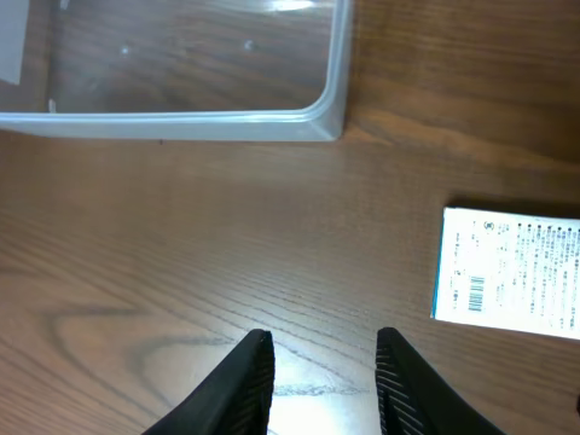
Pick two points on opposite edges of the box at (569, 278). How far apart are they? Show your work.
Physical span ≈ 7.4 cm
Endpoints: (563, 336), (577, 220)
Span in pixels = √((577 - 563)² + (336 - 220)²) = 117 px
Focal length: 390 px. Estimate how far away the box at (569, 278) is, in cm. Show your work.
Depth = focal length × physical span / span in pixels = 390 × 7.4 / 117 = 24.7 cm
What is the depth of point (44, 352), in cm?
35.4
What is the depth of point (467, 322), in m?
0.258
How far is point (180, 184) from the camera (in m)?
0.334
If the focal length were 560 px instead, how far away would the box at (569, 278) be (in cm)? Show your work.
Depth = focal length × physical span / span in pixels = 560 × 7.4 / 117 = 35.4 cm
